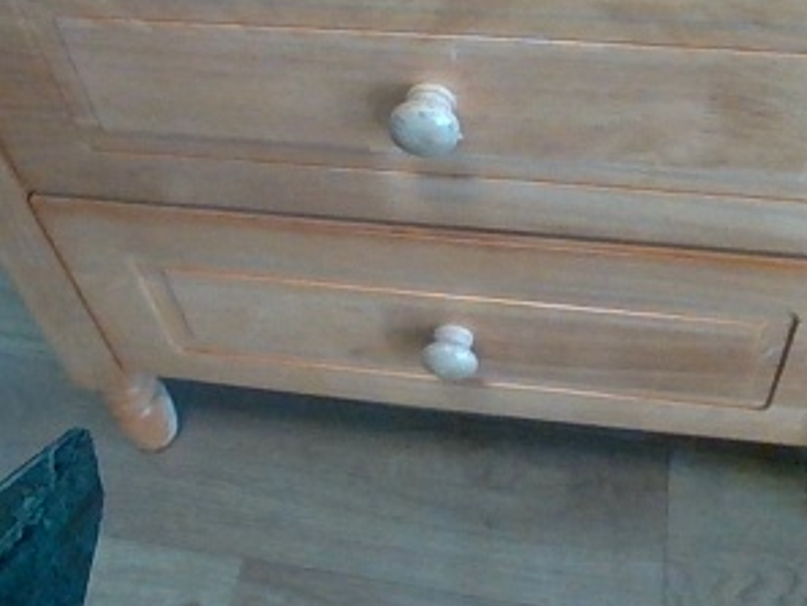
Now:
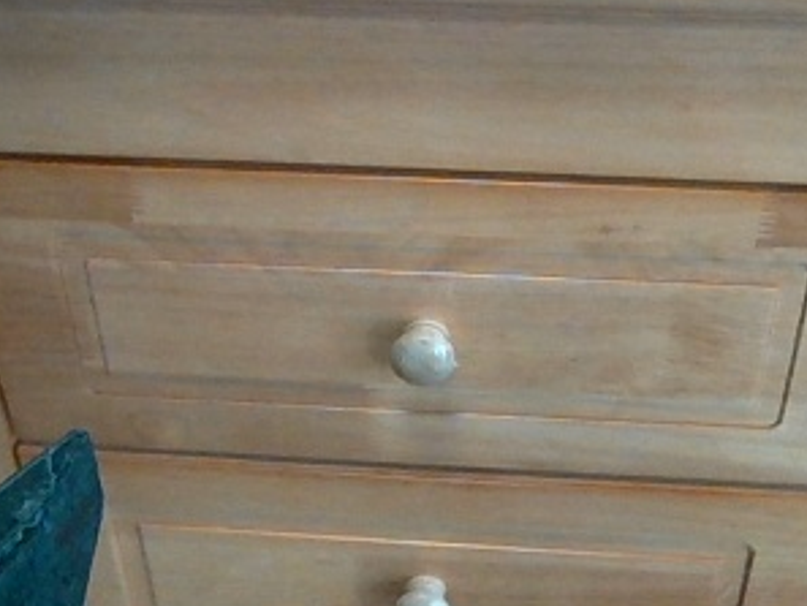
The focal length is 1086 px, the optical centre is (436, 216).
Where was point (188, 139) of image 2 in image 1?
out of view
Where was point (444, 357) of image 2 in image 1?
[447, 129]
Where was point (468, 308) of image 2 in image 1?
[475, 72]
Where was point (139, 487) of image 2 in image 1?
[156, 237]
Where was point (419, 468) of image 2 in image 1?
[438, 227]
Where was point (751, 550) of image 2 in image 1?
[795, 317]
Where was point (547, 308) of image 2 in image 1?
[565, 74]
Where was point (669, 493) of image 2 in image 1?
[707, 261]
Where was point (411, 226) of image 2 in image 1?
out of view
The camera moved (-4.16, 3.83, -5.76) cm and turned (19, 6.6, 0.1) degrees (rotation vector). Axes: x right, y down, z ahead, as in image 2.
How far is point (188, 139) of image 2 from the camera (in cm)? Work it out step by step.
In image 1: out of view, so can't triangulate
Depth ≈ 39.2 cm
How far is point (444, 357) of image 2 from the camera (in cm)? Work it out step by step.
In image 1: (447, 129)
Lens distortion: small
With the camera's turn undone = (447, 129) rotated by (-19, -6.6, -0.1) degrees = (319, 496)
Parallax in y = 496 - 357 = 139 px
Pixels from centre = 496 - 216 = 280 px
Depth = (focal length × move down - pixels from centre × move ahead) / parallax = (1086 × 3.83 - 280 × (-5.76)) / 139 = (4159.38 - (-1612.8)) / 139 = 5772.18 / 139 = 41.5 cm
